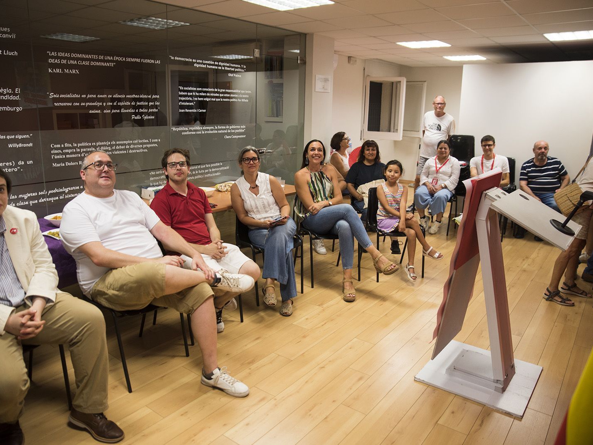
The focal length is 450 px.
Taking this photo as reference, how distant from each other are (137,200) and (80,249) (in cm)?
52

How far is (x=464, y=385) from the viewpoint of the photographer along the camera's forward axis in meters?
2.59

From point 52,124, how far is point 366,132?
6750 mm

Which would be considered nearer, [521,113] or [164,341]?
[164,341]

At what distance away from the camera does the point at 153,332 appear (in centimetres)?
316

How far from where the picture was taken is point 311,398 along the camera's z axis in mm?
2452

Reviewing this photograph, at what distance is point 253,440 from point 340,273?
2.45m

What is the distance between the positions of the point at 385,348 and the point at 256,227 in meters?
1.35

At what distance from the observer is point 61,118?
3.33 metres

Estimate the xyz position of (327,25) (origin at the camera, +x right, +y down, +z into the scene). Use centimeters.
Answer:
(34, -219, 501)

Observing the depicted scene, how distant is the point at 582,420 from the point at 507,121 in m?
6.94

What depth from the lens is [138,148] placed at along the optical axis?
3944mm

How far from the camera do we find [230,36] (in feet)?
15.5

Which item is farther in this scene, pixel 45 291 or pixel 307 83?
pixel 307 83

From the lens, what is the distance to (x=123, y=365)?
249cm

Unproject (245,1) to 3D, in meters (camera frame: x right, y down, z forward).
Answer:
(-0.44, -1.92, 3.92)

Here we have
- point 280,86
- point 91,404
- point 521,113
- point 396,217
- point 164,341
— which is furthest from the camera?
point 521,113

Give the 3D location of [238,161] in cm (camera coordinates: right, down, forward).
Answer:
(-47, -50, 366)

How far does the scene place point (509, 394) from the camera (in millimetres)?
2524

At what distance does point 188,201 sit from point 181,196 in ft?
0.18

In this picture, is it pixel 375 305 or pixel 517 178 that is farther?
pixel 517 178

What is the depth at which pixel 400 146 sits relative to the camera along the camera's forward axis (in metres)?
10.2

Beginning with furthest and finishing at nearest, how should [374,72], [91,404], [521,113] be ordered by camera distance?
[374,72], [521,113], [91,404]
